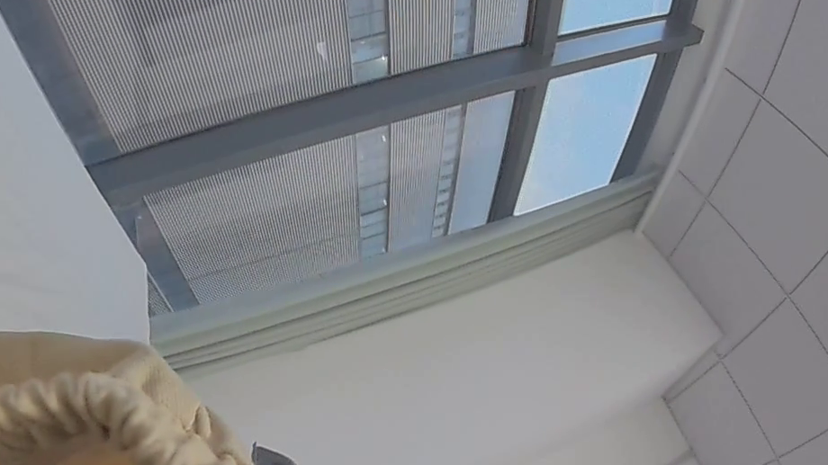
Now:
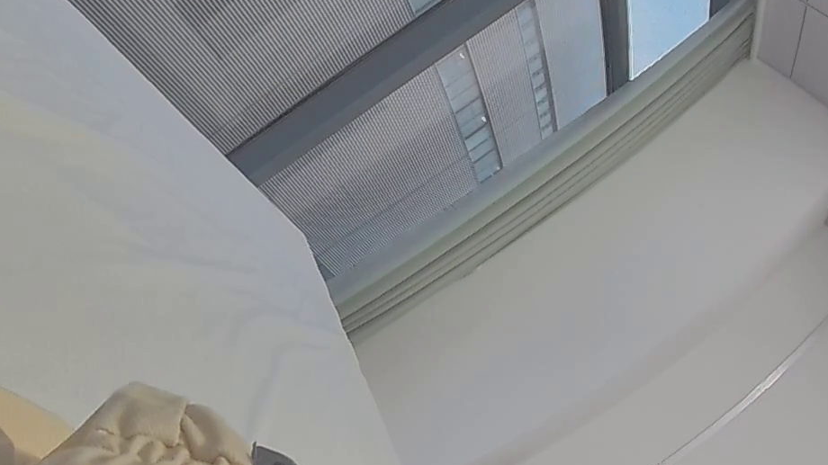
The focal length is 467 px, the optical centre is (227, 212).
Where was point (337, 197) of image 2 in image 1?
[216, 232]
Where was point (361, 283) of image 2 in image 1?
[212, 322]
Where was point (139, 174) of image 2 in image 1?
out of view
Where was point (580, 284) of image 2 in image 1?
[427, 390]
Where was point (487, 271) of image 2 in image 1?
[344, 348]
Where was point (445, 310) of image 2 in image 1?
[292, 373]
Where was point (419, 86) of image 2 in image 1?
[330, 156]
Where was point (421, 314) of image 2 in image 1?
[268, 368]
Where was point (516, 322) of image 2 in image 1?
[355, 405]
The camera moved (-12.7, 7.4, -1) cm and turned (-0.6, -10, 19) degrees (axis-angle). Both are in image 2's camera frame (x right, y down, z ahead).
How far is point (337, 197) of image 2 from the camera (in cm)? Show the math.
Match in image 1: (216, 232)
Lens distortion: small
With the camera's turn undone = (216, 232) rotated by (0.6, 10, -19) degrees = (303, 216)
Parallax in x = 303 - 337 = -34 px
Pixels from centre = 303 - 227 = 76 px
Depth = (focal length * move right - pixels from centre * move ahead) / parallax = (467 * (-12.7) - 76 * (-1)) / (-34) = (-5930.9 - (-76)) / (-34) = -5854.9 / (-34) = 172.2 cm
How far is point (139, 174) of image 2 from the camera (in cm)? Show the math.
Match in image 1: out of view, so can't triangulate
Estimated depth ≈ 76.7 cm
